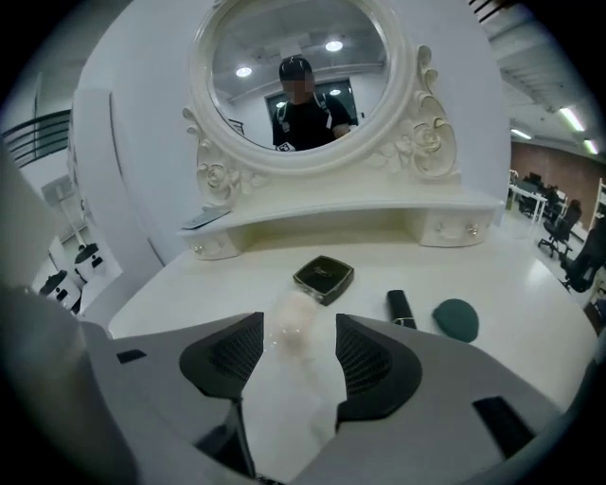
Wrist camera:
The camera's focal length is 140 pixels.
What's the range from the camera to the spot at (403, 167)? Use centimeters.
24.7 cm.
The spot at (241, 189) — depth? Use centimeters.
35.1 cm.
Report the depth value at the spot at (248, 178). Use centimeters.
33.4 cm.
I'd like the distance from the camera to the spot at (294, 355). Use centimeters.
12.2 cm.
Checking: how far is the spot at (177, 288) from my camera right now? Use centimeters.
25.4 cm.
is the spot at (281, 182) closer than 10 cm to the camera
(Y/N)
N.
